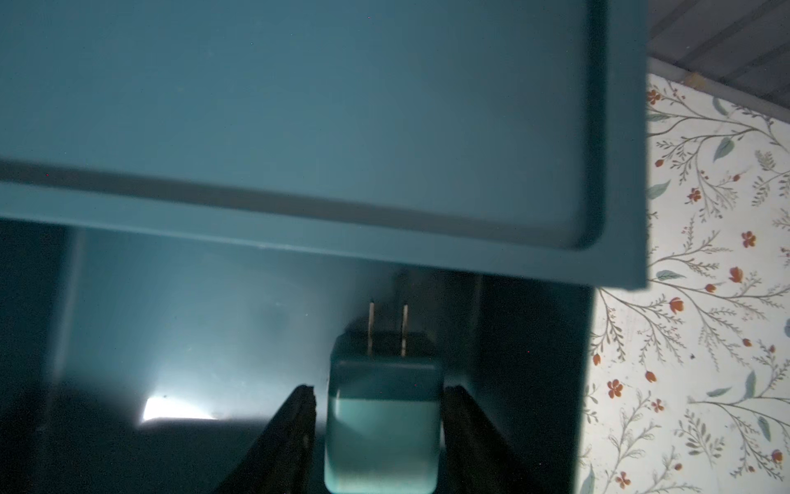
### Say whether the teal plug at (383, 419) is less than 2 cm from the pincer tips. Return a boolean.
True

